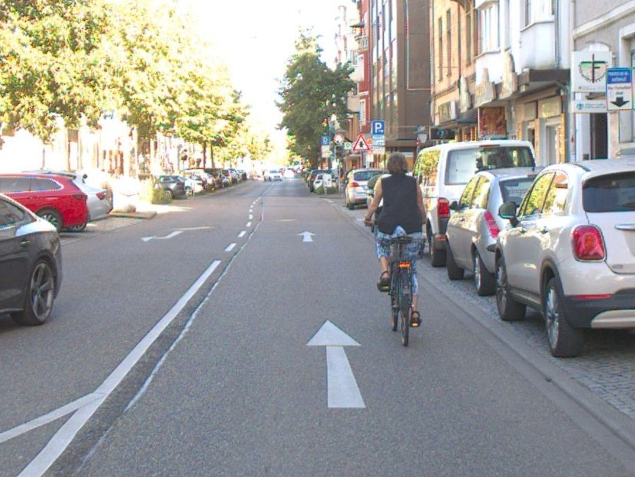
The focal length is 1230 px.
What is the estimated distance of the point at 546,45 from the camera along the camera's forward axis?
1180 inches

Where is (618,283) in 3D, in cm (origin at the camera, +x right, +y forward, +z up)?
(238, 974, -34)

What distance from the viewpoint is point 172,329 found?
39.3ft

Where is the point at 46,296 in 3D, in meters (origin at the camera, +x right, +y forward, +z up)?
(-2.77, 12.67, -0.57)

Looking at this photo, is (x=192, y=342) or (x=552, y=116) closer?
(x=192, y=342)

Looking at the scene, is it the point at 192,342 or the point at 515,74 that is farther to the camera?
the point at 515,74

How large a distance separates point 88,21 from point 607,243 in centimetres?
3185

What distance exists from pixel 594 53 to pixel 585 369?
16306 millimetres

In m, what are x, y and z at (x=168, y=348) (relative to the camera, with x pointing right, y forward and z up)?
(-1.30, 10.81, -0.90)

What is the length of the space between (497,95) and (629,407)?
87.0ft

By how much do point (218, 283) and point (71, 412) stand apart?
9250mm

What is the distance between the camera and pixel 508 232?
1273 centimetres

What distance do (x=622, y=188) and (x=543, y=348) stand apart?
61.8 inches

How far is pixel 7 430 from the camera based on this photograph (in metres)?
7.29

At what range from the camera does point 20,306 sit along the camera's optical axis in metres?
12.1

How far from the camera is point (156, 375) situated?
9.31 metres

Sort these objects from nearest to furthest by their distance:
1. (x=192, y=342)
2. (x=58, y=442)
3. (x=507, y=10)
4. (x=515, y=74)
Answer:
(x=58, y=442) → (x=192, y=342) → (x=515, y=74) → (x=507, y=10)

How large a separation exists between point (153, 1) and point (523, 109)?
32.0 m

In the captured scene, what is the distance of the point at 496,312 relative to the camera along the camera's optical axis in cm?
1346

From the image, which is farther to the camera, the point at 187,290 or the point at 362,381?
the point at 187,290

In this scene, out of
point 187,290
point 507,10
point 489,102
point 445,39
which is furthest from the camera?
point 445,39

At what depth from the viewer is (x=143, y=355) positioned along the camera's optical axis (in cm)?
1042

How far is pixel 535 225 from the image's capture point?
37.1 ft
